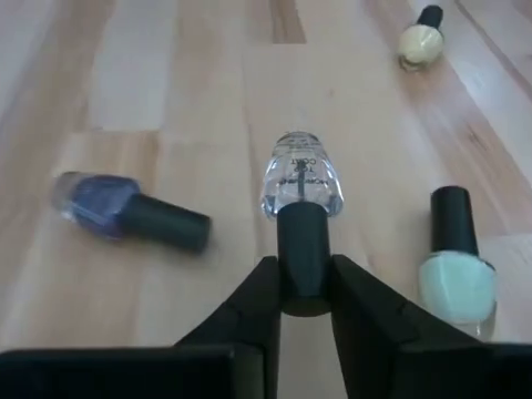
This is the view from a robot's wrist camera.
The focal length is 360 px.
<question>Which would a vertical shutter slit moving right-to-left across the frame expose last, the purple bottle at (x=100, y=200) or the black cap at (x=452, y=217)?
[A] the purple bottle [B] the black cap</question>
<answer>[A]</answer>
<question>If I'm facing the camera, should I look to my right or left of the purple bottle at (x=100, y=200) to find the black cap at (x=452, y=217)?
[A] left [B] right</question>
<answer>[A]</answer>
